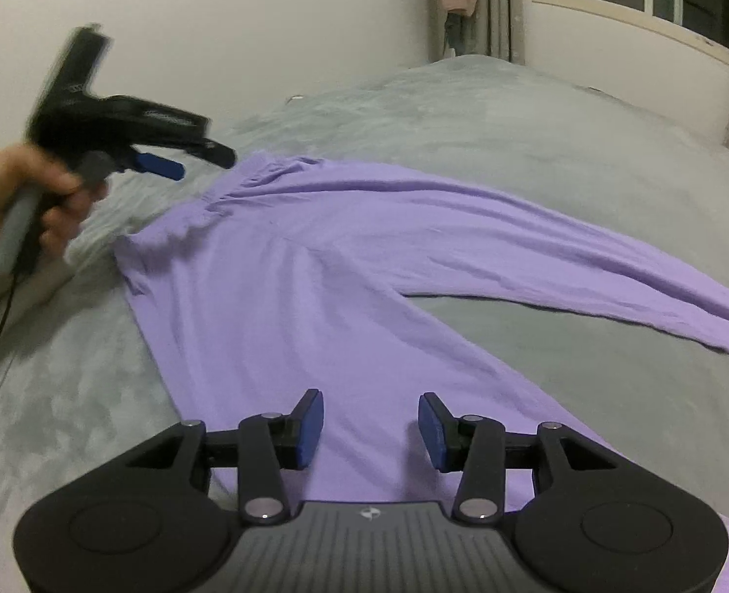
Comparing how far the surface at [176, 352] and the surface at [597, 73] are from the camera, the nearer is the surface at [176, 352].
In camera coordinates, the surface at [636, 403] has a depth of 16.5 cm.
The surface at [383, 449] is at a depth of 16.4 cm.
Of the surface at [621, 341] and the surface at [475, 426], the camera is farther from the surface at [621, 341].
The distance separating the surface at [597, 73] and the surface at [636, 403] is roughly 233.3 cm.
